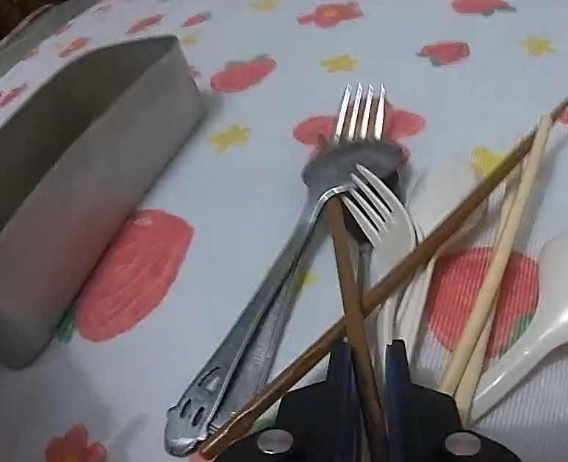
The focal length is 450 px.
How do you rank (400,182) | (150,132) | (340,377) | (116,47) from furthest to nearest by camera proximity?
(116,47)
(150,132)
(400,182)
(340,377)

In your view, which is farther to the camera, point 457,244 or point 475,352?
point 457,244

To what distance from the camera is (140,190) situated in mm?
243

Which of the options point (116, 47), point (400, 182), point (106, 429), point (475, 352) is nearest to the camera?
point (475, 352)

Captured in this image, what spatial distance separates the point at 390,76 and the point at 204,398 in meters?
0.213

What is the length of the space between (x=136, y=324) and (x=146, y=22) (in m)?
0.441

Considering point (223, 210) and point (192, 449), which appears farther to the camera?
point (223, 210)

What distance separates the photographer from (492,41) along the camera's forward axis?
10.55 inches

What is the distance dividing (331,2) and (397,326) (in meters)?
0.339

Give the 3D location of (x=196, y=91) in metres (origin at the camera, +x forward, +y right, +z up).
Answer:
(0.273, -0.057, 0.087)

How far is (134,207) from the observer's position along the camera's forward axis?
241mm

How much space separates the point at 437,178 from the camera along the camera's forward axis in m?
0.168

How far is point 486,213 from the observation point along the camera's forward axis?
0.169m

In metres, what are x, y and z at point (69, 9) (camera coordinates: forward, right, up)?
(0.812, -0.481, 0.466)

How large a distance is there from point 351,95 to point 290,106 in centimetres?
3.7

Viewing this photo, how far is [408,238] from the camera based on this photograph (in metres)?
0.156

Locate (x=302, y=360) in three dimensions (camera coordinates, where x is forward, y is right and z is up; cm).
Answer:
(13.9, 0.5, -4.1)

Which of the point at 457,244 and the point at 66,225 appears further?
the point at 66,225

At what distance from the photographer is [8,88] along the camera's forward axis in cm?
53.7

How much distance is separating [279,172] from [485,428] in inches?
6.07

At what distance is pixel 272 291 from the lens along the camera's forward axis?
0.174 meters

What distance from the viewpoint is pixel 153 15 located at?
1.690 ft

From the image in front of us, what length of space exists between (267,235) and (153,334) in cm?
6.6
